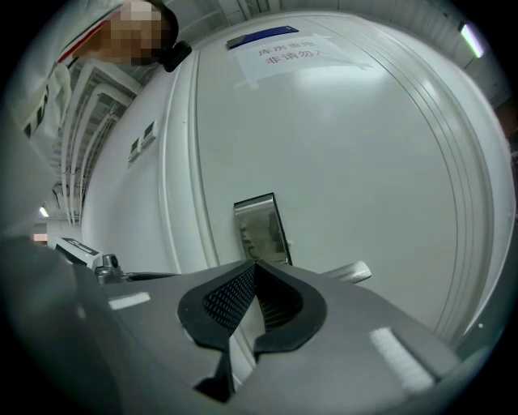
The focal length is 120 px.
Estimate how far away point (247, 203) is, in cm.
19.6
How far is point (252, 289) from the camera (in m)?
0.099
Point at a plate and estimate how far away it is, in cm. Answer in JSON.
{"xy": [260, 225], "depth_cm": 18.3}
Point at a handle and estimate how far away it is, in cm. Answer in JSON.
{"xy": [350, 270], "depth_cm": 10.6}
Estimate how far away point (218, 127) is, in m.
0.226
